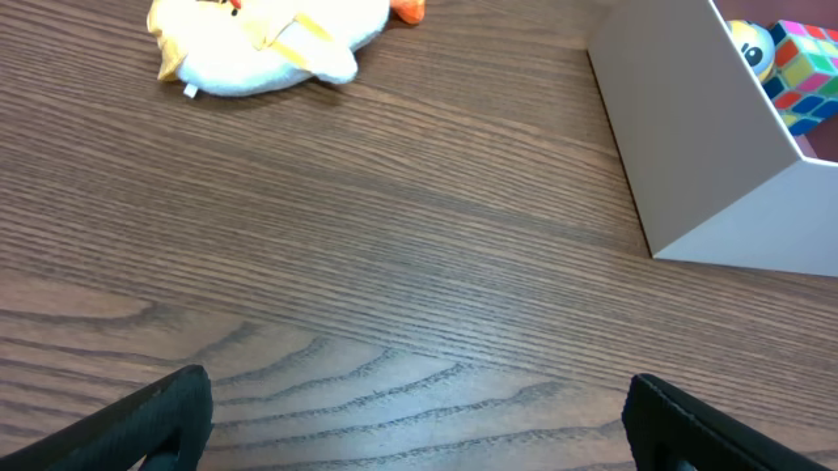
From the camera's viewpoint, should the colour cube at (x=801, y=85) be moved left or right to close the sideways gap to the white duck toy at (x=242, y=46)?
left
To tap the white duck toy at (x=242, y=46) on the edge nearest to the gripper, which edge should the gripper aim for, left or right as seen by the camera?
right
If this photo were mirrored horizontally, on which side of the gripper would the colour cube at (x=801, y=85) appear, left or right?
left
